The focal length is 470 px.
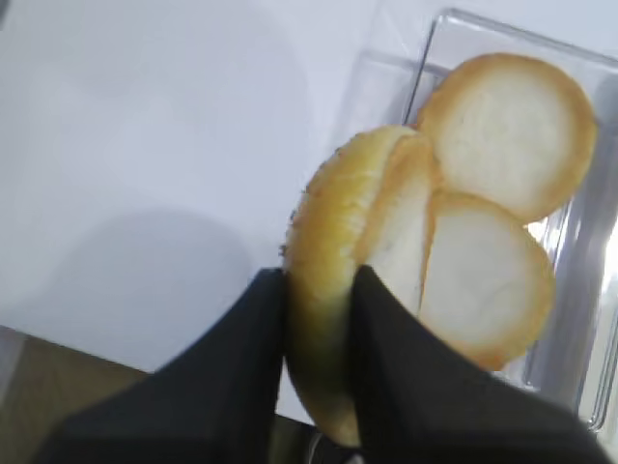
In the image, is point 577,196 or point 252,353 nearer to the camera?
point 252,353

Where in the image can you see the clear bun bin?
[579,291]

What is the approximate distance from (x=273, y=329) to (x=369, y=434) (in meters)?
0.026

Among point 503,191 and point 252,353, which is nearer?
point 252,353

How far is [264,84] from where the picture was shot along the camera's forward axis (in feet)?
1.002

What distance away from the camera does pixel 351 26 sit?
310 mm

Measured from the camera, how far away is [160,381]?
68 mm

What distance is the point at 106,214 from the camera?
0.296 metres

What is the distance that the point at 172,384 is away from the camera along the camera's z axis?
66 mm

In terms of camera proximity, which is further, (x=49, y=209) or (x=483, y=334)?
(x=49, y=209)

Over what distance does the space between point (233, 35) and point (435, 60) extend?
13.2 cm

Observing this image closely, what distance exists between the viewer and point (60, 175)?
29.9cm

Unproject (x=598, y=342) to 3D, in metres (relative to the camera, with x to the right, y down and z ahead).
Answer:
(0.172, 0.079, 0.285)

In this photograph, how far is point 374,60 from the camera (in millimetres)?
308

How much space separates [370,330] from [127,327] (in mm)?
240

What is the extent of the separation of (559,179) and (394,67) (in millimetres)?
120

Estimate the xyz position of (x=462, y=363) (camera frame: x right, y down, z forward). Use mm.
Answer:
(23, 24, 73)

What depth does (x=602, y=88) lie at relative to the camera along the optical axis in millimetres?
306
